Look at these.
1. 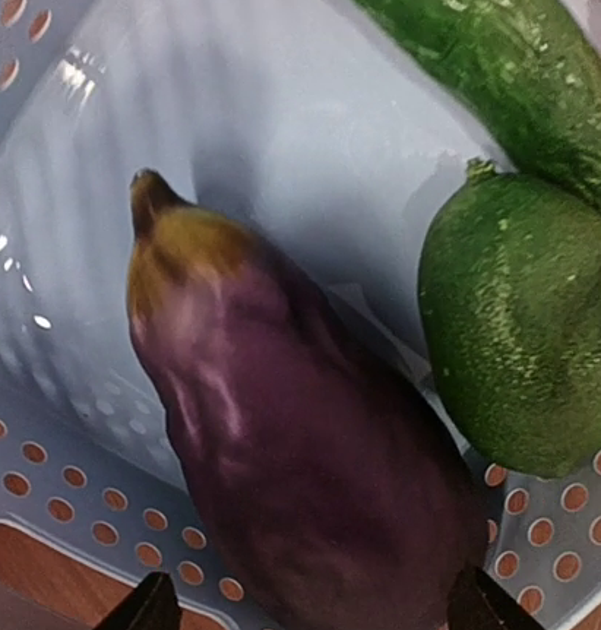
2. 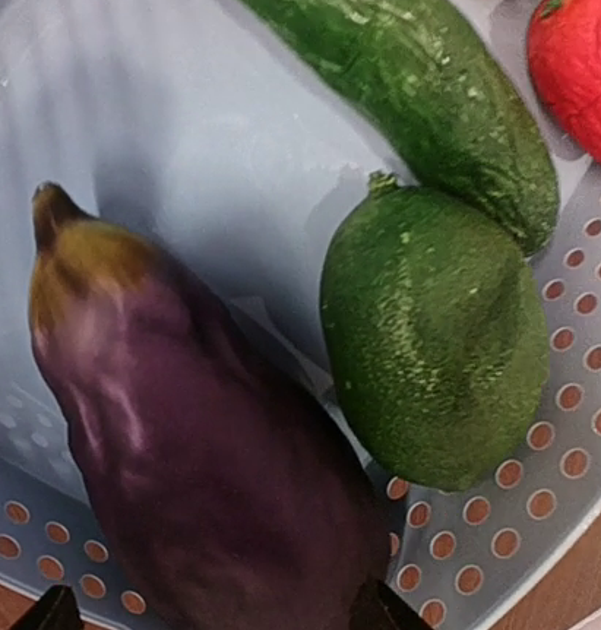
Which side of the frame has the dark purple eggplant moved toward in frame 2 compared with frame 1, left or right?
left
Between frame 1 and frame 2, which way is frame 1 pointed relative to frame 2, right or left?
left
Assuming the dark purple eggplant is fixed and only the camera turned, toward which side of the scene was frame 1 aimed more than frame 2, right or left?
left
